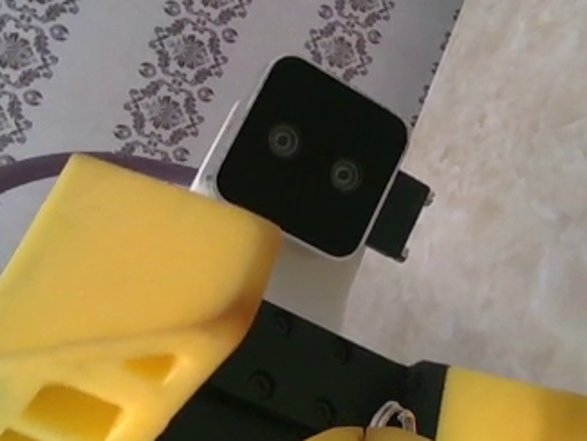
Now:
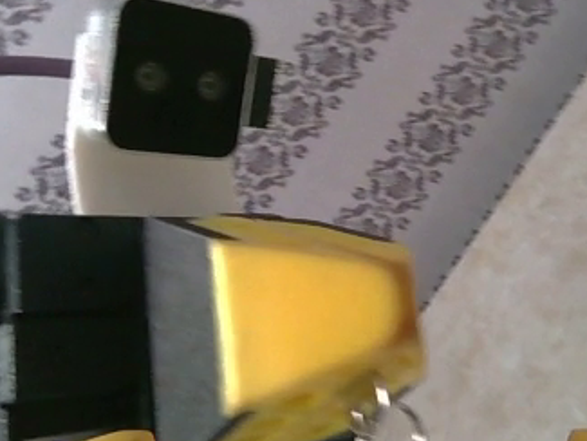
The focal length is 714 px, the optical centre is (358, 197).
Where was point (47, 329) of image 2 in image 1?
moved
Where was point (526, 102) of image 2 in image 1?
[407, 49]
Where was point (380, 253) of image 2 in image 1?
moved
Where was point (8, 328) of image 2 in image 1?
moved
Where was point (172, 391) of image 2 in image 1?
moved
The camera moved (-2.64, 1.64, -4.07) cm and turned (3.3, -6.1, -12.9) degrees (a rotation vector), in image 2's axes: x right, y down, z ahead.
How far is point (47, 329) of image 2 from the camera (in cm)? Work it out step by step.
Same point in image 1: it moved, so can't triangulate
Estimated depth ≈ 17.0 cm
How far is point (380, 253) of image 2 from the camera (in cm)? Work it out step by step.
Same point in image 1: it moved, so can't triangulate
Estimated depth ≈ 14.9 cm
